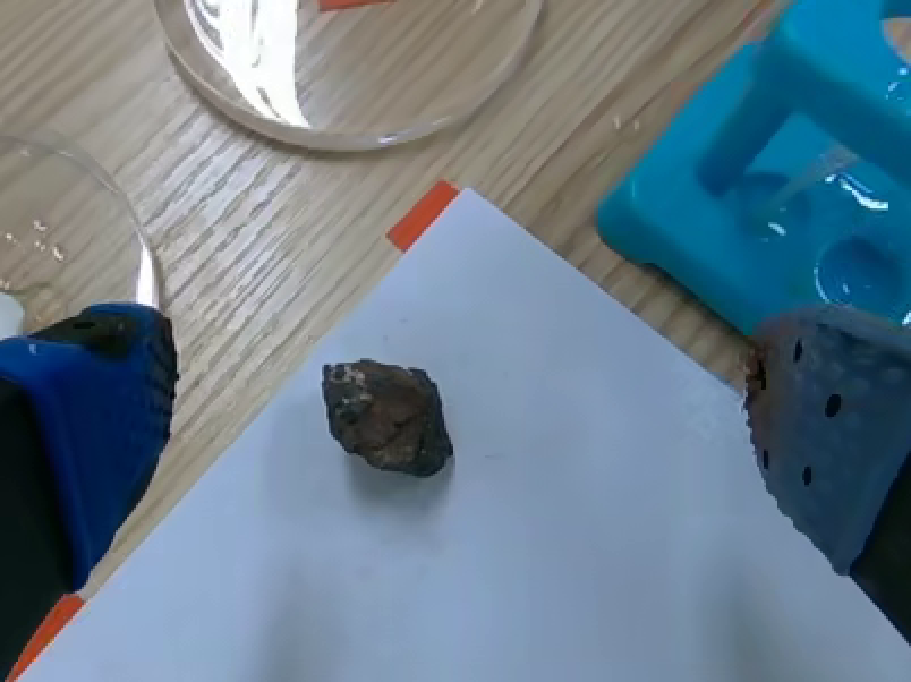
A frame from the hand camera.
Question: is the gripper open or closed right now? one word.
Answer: open

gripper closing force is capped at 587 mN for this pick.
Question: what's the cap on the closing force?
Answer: 587 mN

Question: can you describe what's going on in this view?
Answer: a rough dark brown lump that looks like a rock sits on a white sheet on a wood-grain table, with gripper fingers on the left and right. there are clear round dishes at the top and left, and a bright blue plastic rack-like object at the upper right. a few bits of orange tape show near the edges of the sheet.

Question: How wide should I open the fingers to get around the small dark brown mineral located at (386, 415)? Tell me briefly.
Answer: The estimated width of the small dark brown mineral located at (386, 415) is 21 millimetres.

